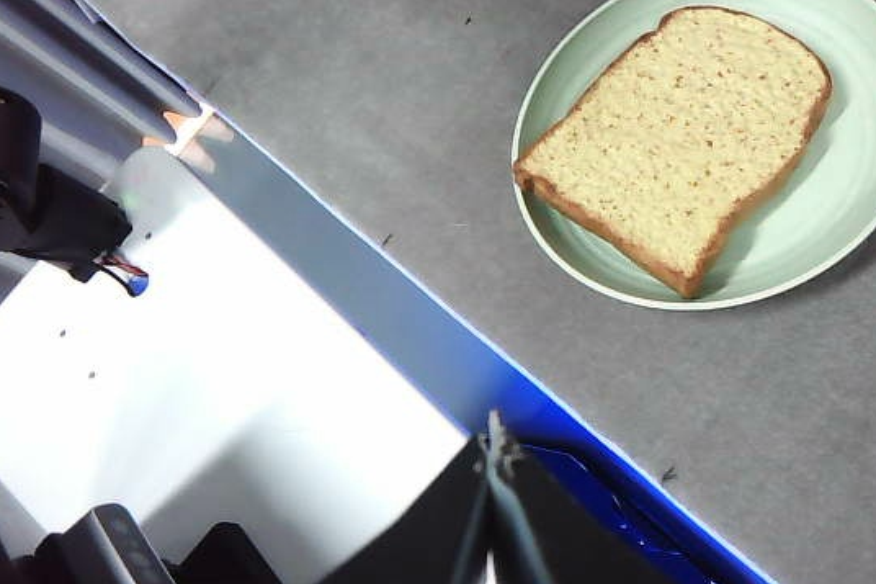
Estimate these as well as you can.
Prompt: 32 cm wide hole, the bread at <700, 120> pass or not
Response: Yes

